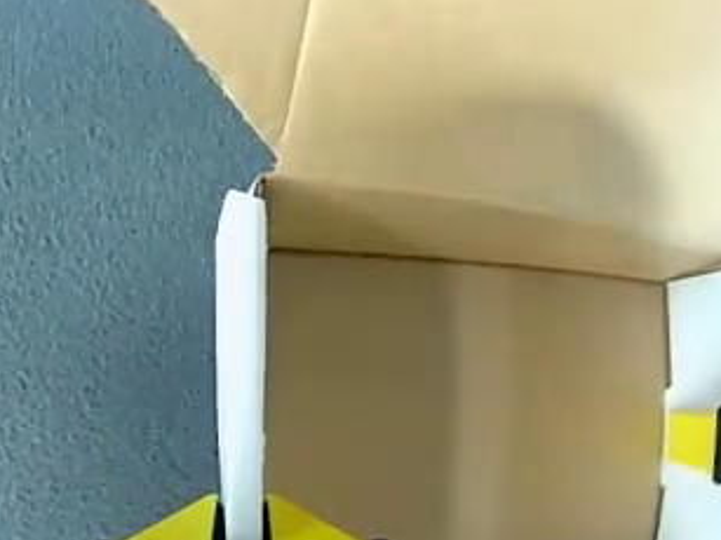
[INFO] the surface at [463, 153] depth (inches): 4.1
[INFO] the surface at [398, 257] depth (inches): 5.4
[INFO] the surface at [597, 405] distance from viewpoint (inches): 6.4
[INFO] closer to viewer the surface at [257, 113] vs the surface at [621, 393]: surface at [257, 113]
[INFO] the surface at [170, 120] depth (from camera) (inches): 4.6
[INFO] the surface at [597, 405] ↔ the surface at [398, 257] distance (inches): 3.8
